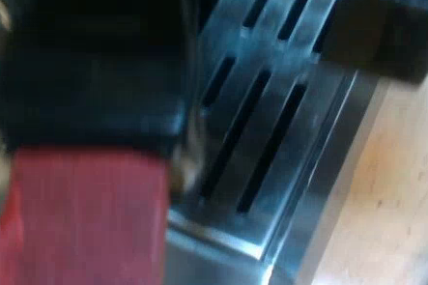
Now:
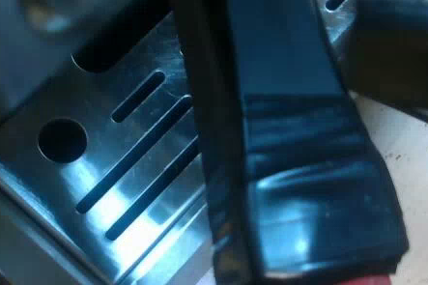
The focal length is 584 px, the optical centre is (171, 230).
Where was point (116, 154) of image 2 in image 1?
[216, 132]
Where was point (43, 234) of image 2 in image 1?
[176, 228]
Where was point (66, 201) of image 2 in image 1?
[186, 191]
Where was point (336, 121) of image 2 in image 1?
moved
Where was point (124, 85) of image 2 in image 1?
[200, 69]
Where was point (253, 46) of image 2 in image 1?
out of view
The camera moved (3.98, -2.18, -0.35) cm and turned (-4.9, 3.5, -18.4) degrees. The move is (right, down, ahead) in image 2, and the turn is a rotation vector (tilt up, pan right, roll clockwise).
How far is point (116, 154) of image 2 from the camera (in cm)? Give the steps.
Match in image 1: (216, 132)
Lens distortion: small
With the camera's turn undone = (216, 132) rotated by (4.9, -3.5, 18.4) degrees = (218, 95)
Disparity in x = 218 − 116 = 102 px
Pixels from centre = 218 − 171 = 47 px
Depth = (focal length × move right − pixels from centre × move ahead) / disparity = (584 × 3.98 − 47 × (-0.35)) / 102 = (2324.32 − (-16.45)) / 102 = 2340.77 / 102 = 22.9 cm
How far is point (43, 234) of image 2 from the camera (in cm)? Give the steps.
Match in image 1: (176, 228)
Lens distortion: small
With the camera's turn undone = (176, 228) rotated by (4.9, -3.5, 18.4) degrees = (149, 175)
Disparity in x = 149 − 43 = 106 px
Pixels from centre = 149 − 171 = -22 px
Depth = (focal length × move right − pixels from centre × move ahead) / disparity = (584 × 3.98 − (-22) × (-0.35)) / 106 = (2324.32 − 7.7) / 106 = 2316.62 / 106 = 21.9 cm
